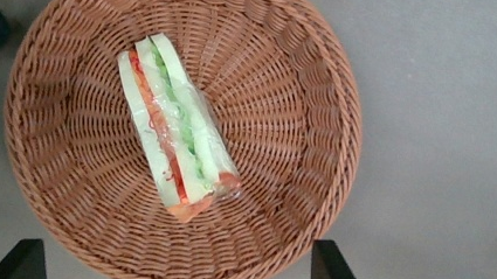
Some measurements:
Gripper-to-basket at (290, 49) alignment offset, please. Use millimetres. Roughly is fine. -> Right 76 millimetres; up 59 millimetres.
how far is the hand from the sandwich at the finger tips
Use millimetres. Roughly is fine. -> 167 millimetres.
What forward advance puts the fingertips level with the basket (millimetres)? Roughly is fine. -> 230 millimetres.
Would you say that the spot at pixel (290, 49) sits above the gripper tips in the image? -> Yes.
